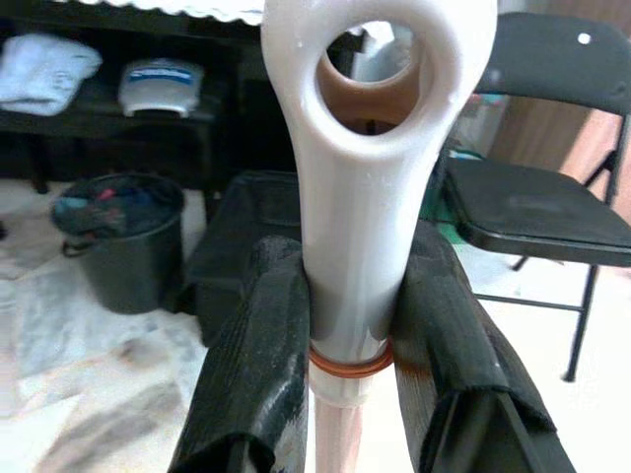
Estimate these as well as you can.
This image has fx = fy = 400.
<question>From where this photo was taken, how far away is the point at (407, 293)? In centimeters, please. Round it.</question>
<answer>8</answer>
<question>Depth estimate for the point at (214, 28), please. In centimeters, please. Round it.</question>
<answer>87</answer>
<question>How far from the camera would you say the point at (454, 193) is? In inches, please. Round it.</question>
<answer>35</answer>
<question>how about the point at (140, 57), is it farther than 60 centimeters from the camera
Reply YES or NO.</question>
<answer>YES</answer>
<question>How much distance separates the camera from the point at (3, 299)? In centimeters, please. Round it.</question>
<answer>101</answer>
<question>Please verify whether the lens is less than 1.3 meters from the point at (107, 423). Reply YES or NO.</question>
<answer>YES</answer>
